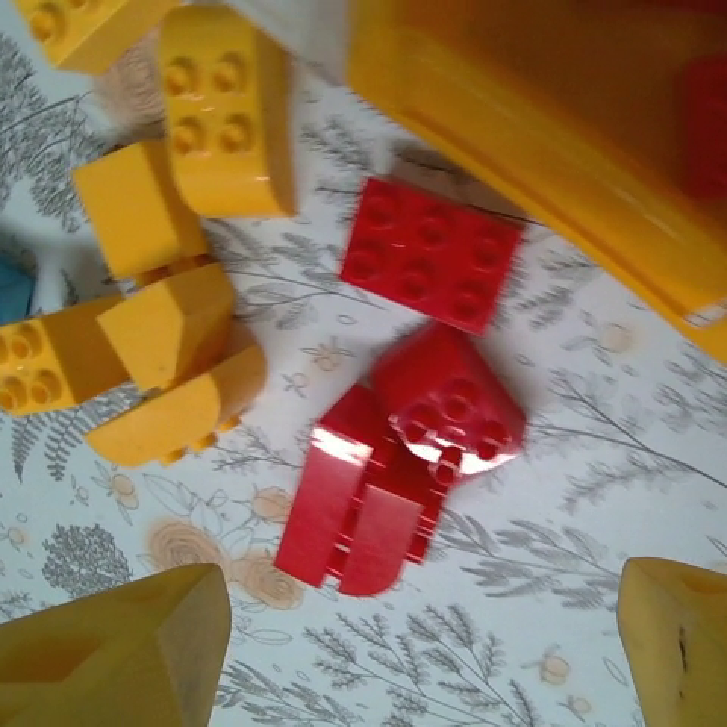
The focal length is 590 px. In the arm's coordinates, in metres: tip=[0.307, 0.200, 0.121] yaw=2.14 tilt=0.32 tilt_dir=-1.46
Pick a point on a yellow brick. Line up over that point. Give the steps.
Yellow brick: at (147, 230)
Going straight down, the gripper lands at: (510, 380)
Gap right in the picture ≈ -0.118 m
Gap up in the picture ≈ 0.047 m
Picture right, in the arm's axes = (cos(yaw), sin(yaw)) = (cos(2.14), sin(2.14)) = (-0.539, 0.842)
Picture up, in the arm's axes = (-sin(yaw), cos(yaw)) = (-0.842, -0.539)
Move = gap right × picture right + gap up × picture up = -0.118 × (-0.539, 0.842) + 0.047 × (-0.842, -0.539) = (0.024, -0.125) m
Target = tip + move = (0.307, 0.200) + (0.024, -0.125) = (0.331, 0.075) m
Distance to move = √(0.024² + (-0.125)²) = 0.127 m
Lined up before the move (within 0.02 m)? 0.127 ≥ 0.02, so no
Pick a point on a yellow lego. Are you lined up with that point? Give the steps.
Yellow lego: at (224, 71)
Going straight down, the gripper lands at: (510, 380)
Gap right in the picture ≈ -0.080 m
Gap up in the picture ≈ 0.092 m
Picture right, in the arm's axes = (cos(yaw), sin(yaw)) = (cos(2.14), sin(2.14)) = (-0.539, 0.842)
Picture up, in the arm's axes = (-sin(yaw), cos(yaw)) = (-0.842, -0.539)
Move = gap right × picture right + gap up × picture up = -0.080 × (-0.539, 0.842) + 0.092 × (-0.842, -0.539) = (-0.034, -0.117) m
Target = tip + move = (0.307, 0.200) + (-0.034, -0.117) = (0.273, 0.083) m
Distance to move = √((-0.034)² + (-0.117)²) = 0.122 m
Lined up (within 0.02 m)? 0.122 ≥ 0.02, so no
